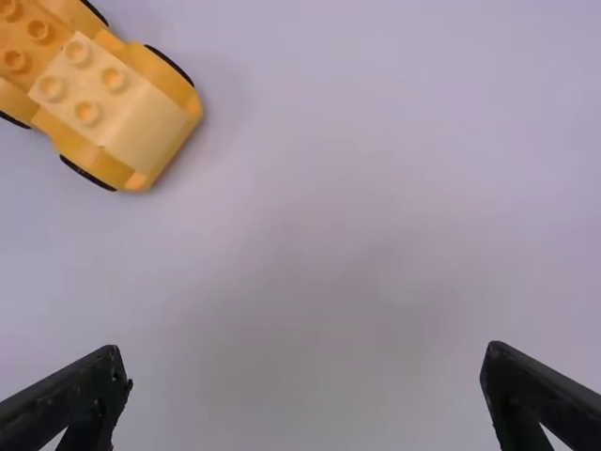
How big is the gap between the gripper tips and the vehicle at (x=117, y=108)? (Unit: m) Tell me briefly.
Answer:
Looks like 0.116 metres.
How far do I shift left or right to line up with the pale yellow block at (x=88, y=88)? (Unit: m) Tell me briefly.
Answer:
That's 0.081 metres left.
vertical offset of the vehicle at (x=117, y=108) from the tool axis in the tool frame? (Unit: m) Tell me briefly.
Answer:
Move the gripper 0.054 metres up.
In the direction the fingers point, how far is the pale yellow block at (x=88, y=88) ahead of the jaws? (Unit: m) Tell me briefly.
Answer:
0.076 metres or so.
